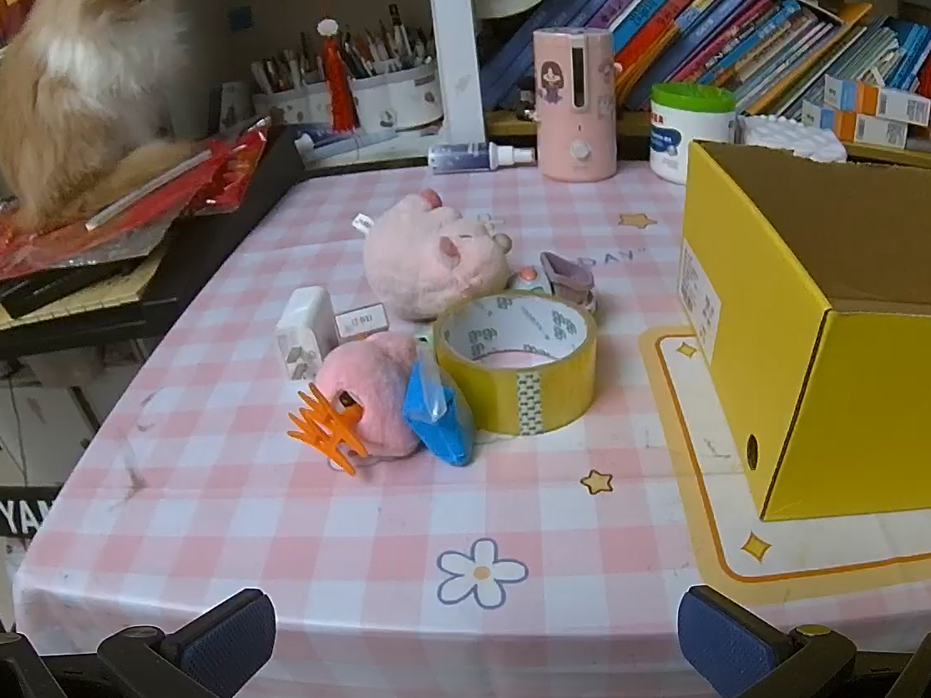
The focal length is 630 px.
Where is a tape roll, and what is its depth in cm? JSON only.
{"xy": [534, 391], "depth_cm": 31.2}
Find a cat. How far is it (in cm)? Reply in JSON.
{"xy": [80, 83], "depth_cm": 49.4}
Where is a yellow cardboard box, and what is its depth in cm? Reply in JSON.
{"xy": [901, 346], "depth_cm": 20.0}
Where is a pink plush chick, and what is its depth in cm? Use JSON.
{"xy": [427, 260], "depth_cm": 35.9}
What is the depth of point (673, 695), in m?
0.265
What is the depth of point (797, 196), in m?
0.360
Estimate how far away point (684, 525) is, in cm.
27.8
